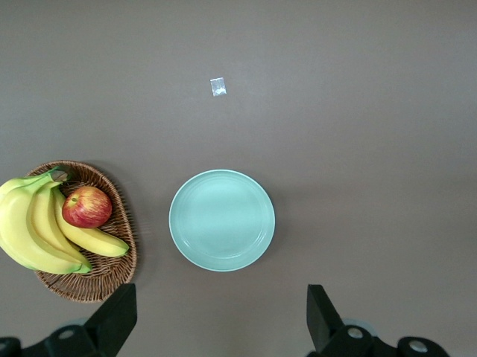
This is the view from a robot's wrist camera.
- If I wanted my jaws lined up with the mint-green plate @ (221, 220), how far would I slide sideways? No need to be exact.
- My estimate is 0.03 m left.
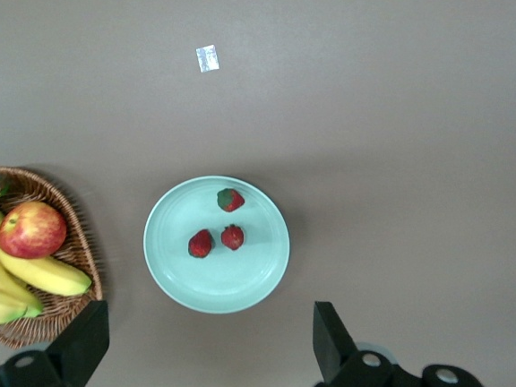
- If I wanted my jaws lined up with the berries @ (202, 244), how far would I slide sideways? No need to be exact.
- My estimate is 0.03 m left.
